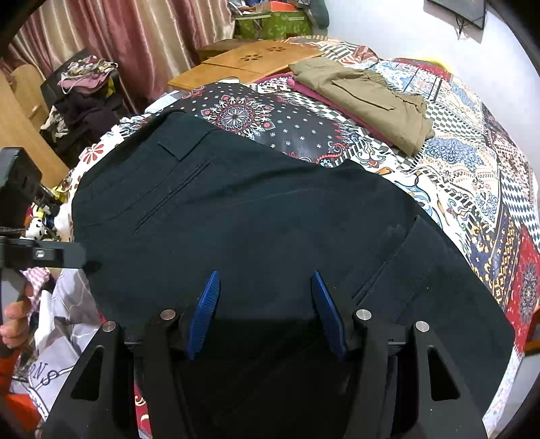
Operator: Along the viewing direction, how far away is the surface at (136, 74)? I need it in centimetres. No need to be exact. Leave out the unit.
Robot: 95
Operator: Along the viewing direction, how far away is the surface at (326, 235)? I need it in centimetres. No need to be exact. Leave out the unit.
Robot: 14
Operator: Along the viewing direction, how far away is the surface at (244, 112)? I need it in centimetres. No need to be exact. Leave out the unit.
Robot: 25
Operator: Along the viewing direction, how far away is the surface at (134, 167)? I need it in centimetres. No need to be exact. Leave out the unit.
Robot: 19
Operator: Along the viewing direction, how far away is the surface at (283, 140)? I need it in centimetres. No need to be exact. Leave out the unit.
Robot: 24
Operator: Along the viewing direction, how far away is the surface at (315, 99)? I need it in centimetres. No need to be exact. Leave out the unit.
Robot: 34
